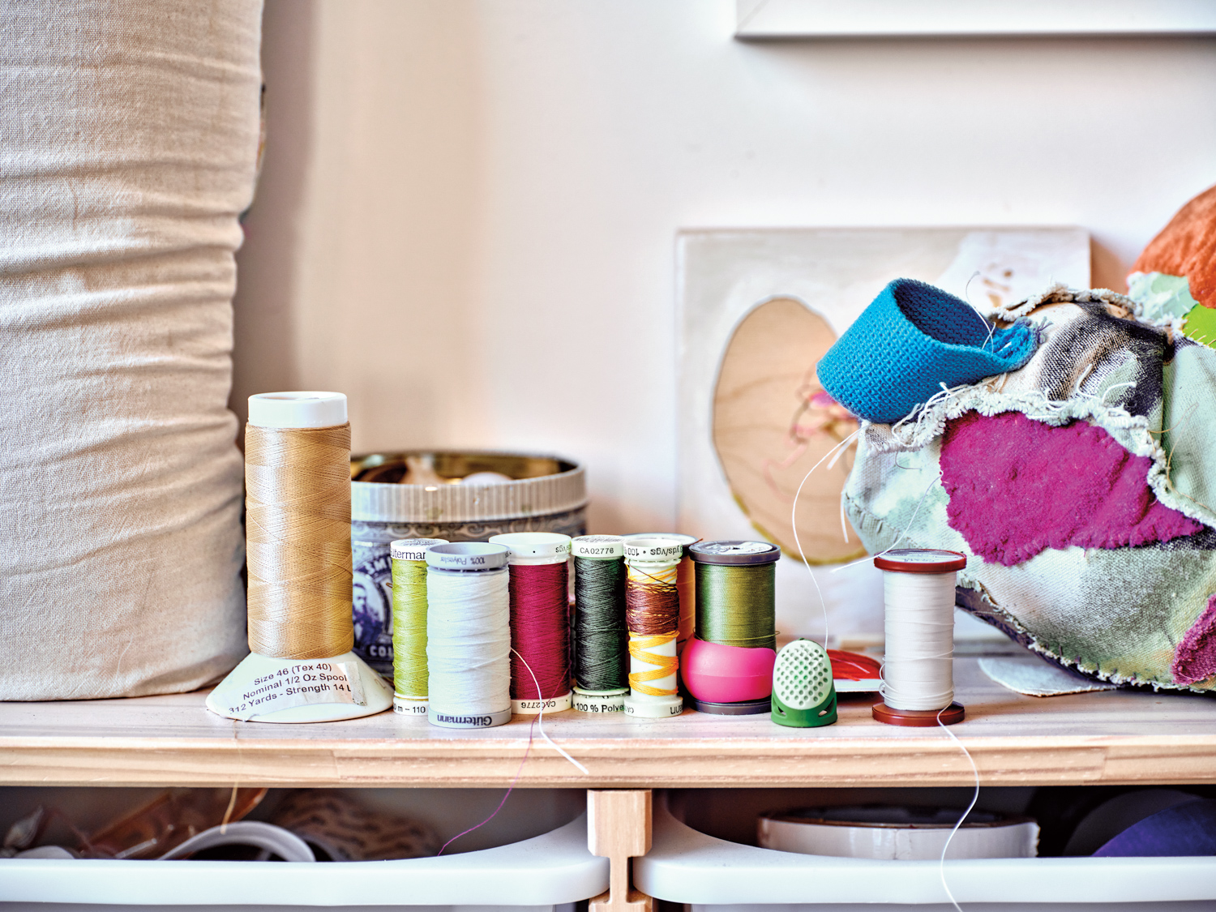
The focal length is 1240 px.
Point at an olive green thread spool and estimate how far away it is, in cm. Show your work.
Position in the image: (410, 625)
Opposite edges: (408, 715), (411, 539)
Span in the image = √((411 - 408)² + (715 - 539)²) = 176 px
Actual span ≈ 5.2 cm
Depth = focal length × actual span / span in the image = 1240 × 5.2 / 176 = 36.6 cm
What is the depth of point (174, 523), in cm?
38.5
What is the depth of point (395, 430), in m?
0.466
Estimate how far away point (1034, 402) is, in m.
0.356
